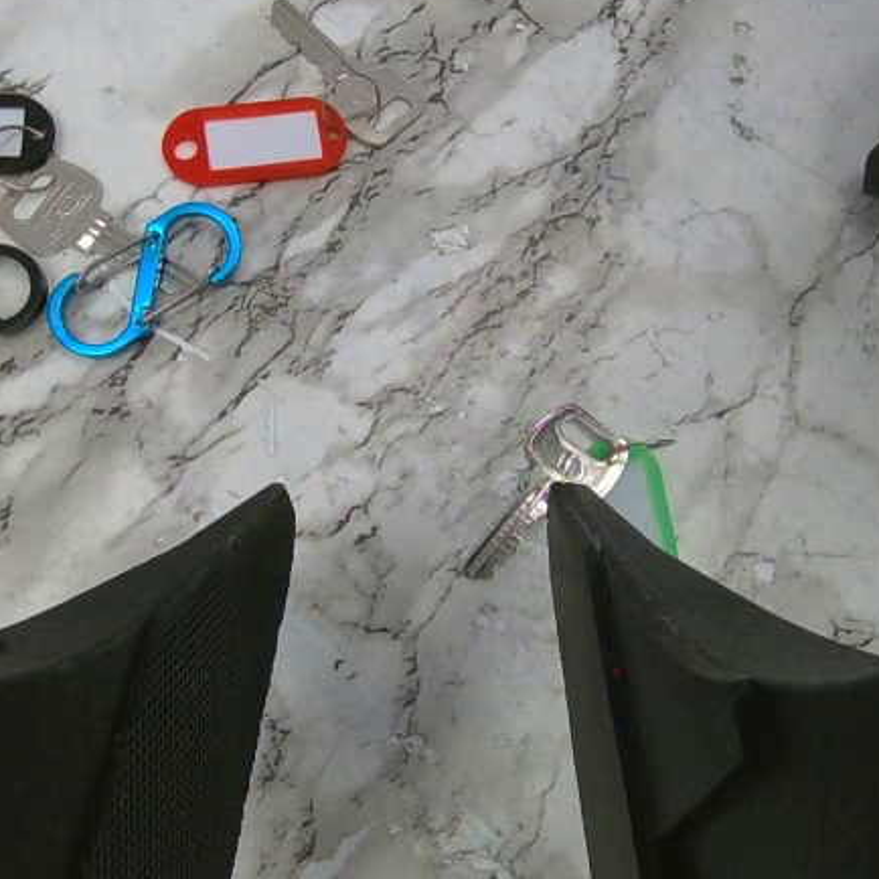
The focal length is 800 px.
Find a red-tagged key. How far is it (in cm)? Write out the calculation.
Pixel: (278, 138)
Opposite edges: (163, 151), (346, 133)
Size in the image = sqrt((346 - 163)^2 + (151 - 133)^2) = 184 px
Actual size ≈ 4.9 cm
Depth = focal length * actual size / size in the image = 800 * 4.9 / 184 = 21.3 cm
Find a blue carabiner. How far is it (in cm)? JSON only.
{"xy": [138, 327], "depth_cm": 19.5}
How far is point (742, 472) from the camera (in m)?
0.22
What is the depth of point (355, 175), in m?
0.22
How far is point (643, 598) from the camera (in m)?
0.09
